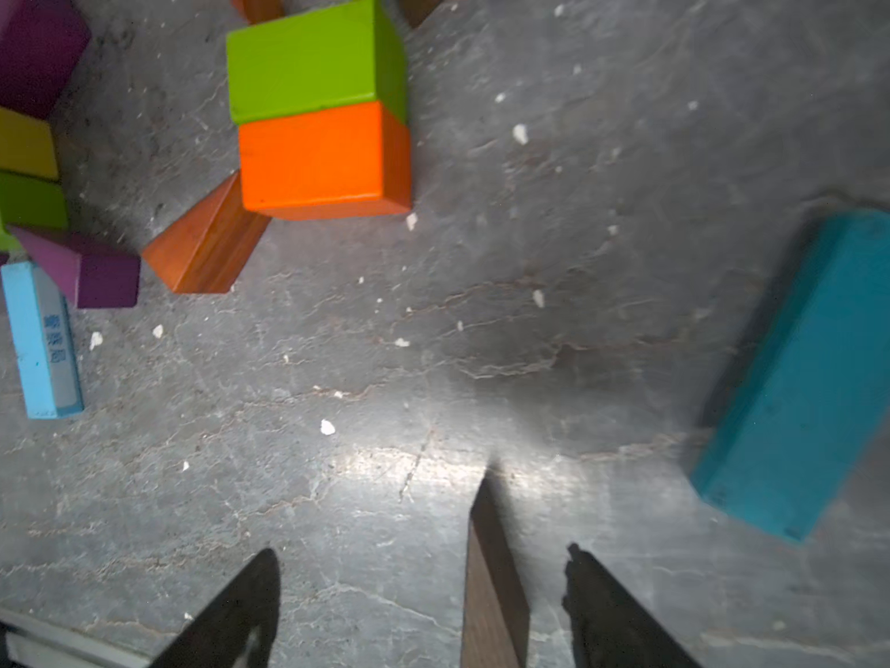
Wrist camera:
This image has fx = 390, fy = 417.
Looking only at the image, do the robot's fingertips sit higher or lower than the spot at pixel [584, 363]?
lower

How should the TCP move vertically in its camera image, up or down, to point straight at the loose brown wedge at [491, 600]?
down

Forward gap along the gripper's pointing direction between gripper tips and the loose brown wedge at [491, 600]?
2.3 cm

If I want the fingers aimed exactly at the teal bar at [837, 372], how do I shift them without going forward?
11.5 cm to the right / 3.3 cm up

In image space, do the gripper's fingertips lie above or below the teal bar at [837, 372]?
below

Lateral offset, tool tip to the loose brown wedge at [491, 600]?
2.1 cm to the right

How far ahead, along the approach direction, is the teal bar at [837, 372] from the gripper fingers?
3.4 cm

